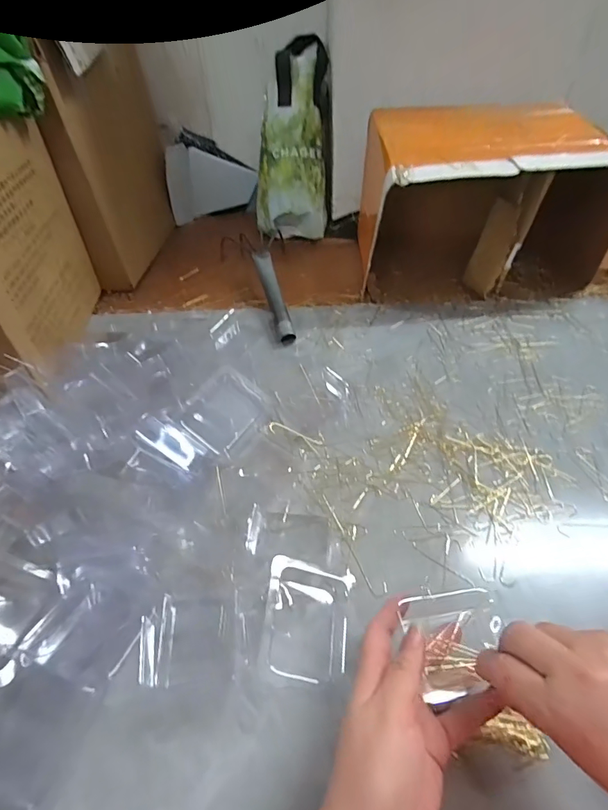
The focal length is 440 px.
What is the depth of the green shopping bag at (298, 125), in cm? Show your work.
Edge pixels: (296, 36), (296, 238)
Actual size ≈ 35.9 cm
Apparent size = 238 - 36 = 202 px
Distance from the camera = focal length · actual size / apparent size = 440 · 35.9 / 202 = 78.2 cm
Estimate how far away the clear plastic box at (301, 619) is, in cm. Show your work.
Edge pixels: (312, 563), (298, 683)
Actual size ≈ 9.9 cm
Apparent size = √((312 - 298)² + (683 - 563)²) = 121 px
Distance from the camera = focal length · actual size / apparent size = 440 · 9.9 / 121 = 36.0 cm
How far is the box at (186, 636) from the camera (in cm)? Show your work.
Edge pixels: (138, 643), (234, 643)
Actual size ≈ 7.6 cm
Apparent size = 234 - 138 = 96 px
Distance from the camera = focal length · actual size / apparent size = 440 · 7.6 / 96 = 34.8 cm
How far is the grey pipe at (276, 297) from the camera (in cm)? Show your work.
Edge pixels: (259, 251), (288, 344)
Actual size ≈ 14.8 cm
Apparent size = √((288 - 259)² + (344 - 251)²) = 97 px
Distance from the camera = focal length · actual size / apparent size = 440 · 14.8 / 97 = 67.1 cm
